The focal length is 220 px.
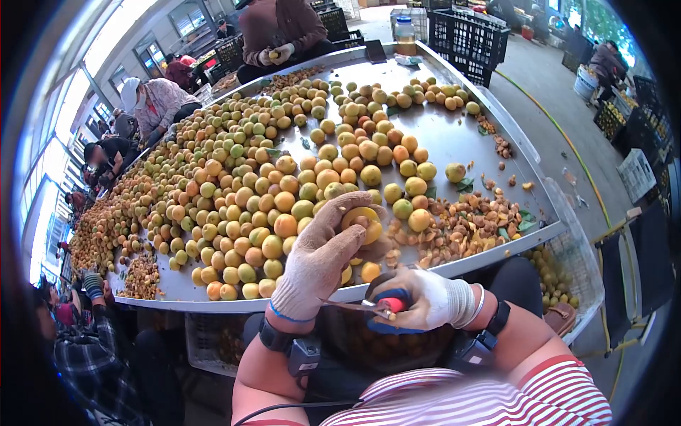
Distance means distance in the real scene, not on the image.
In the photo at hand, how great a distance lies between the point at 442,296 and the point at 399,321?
2.21 inches

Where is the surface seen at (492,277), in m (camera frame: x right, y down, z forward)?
(0.270, 0.122, 0.341)

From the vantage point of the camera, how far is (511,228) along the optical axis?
0.357 metres

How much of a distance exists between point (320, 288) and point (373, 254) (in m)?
0.081

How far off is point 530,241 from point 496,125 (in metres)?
0.359

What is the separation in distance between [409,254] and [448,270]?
0.358 feet

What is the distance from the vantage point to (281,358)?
226 millimetres

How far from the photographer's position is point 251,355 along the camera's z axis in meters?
0.234

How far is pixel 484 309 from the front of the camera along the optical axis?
0.217m

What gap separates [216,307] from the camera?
0.377 metres

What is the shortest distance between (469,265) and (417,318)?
6.99 inches

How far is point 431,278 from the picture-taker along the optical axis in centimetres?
23.0

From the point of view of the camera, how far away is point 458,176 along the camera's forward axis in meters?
0.430

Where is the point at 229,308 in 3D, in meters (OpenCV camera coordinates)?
(-0.263, 0.202, 0.379)

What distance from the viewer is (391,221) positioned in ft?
1.461

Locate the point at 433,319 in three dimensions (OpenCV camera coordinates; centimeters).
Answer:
(8.9, 11.5, 20.6)

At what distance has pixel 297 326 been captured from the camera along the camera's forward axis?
23.6 centimetres
